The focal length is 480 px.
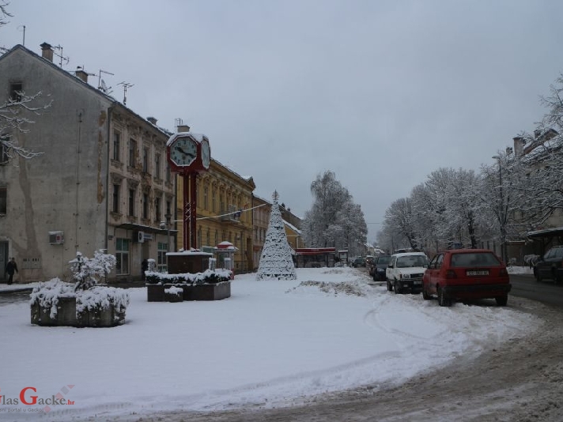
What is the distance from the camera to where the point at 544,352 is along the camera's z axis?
6.88 meters

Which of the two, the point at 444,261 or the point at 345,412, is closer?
the point at 345,412

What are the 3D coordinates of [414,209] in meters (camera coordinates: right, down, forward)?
(19.32, -0.17, 69.76)

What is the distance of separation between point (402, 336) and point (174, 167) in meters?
11.4

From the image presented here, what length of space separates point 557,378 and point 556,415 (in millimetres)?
1375

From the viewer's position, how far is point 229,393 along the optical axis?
533cm

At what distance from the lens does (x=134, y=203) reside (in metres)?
32.6

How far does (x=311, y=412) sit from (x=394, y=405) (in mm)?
858

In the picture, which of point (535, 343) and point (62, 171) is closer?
point (535, 343)

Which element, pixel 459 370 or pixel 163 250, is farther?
pixel 163 250

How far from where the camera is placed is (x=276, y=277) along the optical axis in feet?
91.8

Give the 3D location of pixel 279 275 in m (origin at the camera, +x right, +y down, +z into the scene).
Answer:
(-0.11, 3.73, 27.98)

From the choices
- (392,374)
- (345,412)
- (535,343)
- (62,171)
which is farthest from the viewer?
(62,171)

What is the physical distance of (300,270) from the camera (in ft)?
165

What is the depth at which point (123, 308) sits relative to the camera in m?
10.1

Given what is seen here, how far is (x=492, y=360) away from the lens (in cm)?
657

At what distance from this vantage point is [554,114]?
27.0m

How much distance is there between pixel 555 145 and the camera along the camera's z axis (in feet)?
88.9

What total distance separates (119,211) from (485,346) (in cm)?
2653

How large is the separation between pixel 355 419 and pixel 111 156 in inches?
1112

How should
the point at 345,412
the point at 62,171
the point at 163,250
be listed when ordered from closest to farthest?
the point at 345,412 → the point at 62,171 → the point at 163,250

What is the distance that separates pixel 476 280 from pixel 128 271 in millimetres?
24512

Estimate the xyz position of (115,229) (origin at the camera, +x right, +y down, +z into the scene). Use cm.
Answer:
(-1009, 113, 2955)
